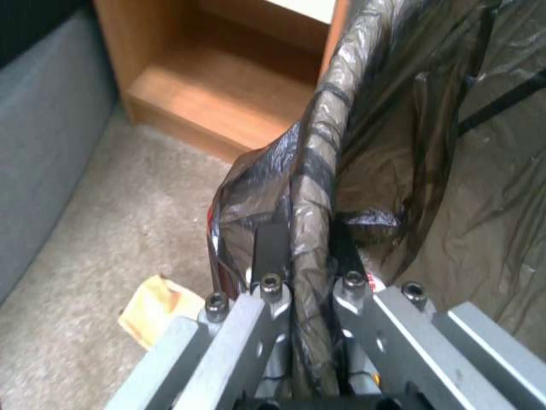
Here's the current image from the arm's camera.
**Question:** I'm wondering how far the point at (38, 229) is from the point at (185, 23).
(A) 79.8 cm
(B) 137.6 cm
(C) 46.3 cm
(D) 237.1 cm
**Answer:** C

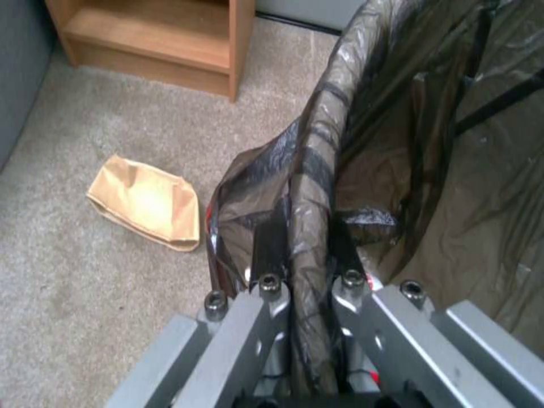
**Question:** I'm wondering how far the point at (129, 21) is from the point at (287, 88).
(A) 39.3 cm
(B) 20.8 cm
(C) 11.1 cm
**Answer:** A

